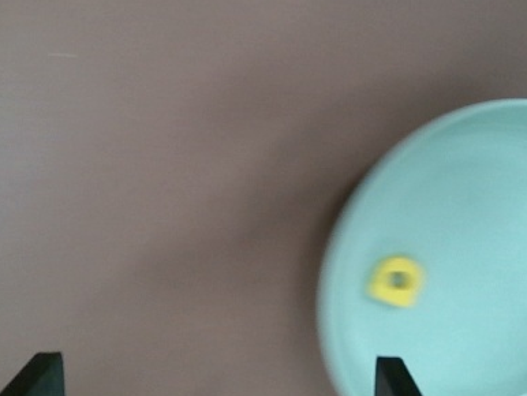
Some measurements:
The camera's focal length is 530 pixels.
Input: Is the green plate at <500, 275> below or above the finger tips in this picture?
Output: above
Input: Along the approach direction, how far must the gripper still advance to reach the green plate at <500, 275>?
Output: 12.5 cm
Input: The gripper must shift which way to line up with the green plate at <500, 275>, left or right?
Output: right
